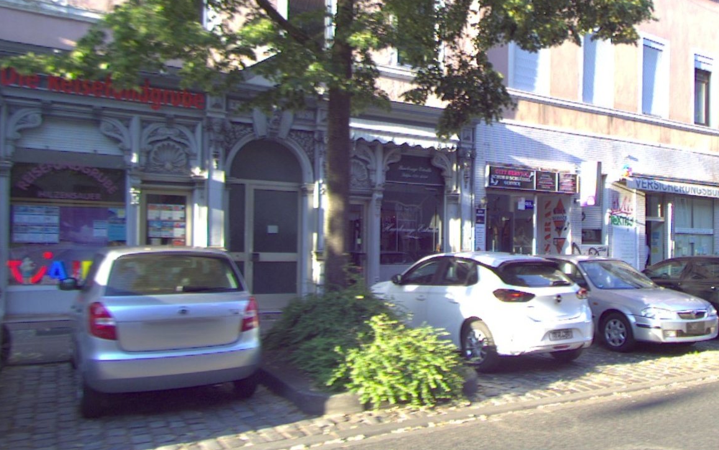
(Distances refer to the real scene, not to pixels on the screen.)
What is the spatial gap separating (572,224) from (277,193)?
8091mm

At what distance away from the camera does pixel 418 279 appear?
8811mm

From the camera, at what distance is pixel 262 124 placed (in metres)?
12.4

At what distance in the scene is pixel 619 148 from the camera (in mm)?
16890

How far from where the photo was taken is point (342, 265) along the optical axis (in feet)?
24.5

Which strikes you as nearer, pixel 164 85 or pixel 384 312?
pixel 384 312

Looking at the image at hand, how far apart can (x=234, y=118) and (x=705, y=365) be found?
9.15 m

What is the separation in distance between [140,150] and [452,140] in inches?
264

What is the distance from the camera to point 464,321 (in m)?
7.66

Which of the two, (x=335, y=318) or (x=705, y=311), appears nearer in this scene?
(x=335, y=318)

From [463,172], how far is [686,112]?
8894 millimetres

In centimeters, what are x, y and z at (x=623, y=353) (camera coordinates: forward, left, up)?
(823, -370, -174)

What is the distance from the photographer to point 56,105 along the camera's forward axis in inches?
435

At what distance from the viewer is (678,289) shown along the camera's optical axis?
902cm

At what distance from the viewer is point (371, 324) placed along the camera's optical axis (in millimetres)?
6575

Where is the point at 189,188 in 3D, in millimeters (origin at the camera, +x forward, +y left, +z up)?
(12206, 3248, 673)

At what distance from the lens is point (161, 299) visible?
5612 mm

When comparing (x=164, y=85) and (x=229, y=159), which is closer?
(x=164, y=85)

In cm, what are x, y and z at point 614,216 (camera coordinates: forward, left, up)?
(1680, -726, 24)

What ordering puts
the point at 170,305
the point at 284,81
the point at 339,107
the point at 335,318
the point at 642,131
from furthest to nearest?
the point at 642,131 → the point at 339,107 → the point at 335,318 → the point at 284,81 → the point at 170,305

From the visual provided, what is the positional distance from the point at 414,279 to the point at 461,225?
587cm

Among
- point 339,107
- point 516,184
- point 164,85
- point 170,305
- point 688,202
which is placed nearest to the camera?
point 170,305

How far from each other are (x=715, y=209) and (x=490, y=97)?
13744 millimetres
